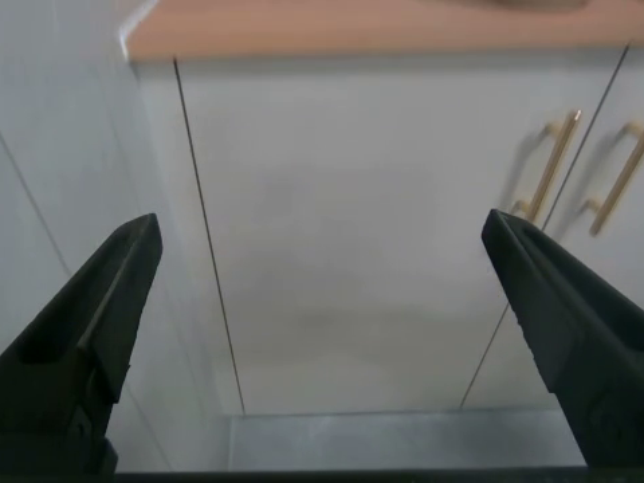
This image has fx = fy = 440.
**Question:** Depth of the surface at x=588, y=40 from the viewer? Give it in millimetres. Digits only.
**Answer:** 330

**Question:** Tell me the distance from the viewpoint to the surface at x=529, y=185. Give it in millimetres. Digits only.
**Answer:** 424

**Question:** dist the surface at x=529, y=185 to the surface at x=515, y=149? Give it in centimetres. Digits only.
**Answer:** 4.6

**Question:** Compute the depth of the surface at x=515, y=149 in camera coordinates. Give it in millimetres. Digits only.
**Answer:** 397

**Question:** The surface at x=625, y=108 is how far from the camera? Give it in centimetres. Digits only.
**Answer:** 38.0

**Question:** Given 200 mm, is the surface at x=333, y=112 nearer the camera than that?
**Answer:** Nope

